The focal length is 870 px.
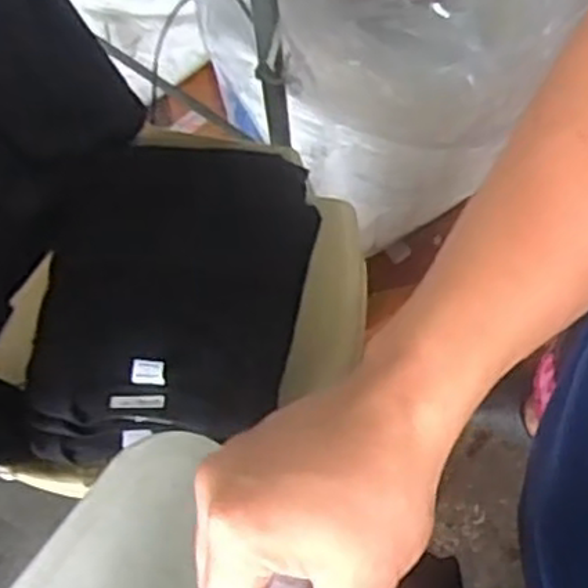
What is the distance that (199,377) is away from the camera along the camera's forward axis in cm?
79.0

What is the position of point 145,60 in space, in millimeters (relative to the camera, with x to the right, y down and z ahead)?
(-234, -373, 1523)

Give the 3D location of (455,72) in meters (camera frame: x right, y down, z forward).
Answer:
(0.178, -0.236, 0.966)

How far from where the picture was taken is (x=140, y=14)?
1.483 m

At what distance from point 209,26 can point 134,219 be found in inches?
18.22

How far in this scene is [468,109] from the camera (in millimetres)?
986

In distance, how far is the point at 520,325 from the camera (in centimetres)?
30.6

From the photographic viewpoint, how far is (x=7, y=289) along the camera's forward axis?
3.092 ft

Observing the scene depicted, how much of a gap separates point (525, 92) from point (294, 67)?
0.253 m

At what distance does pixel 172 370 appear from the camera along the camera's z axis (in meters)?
0.787

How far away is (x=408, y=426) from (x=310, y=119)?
0.932 metres

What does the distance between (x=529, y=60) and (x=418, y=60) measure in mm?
120

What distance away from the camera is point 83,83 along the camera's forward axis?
0.931m

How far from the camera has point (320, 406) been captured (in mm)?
325

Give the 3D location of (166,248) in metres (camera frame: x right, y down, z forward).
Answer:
(-0.117, -0.039, 0.849)

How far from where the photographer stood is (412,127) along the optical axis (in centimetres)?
102.4
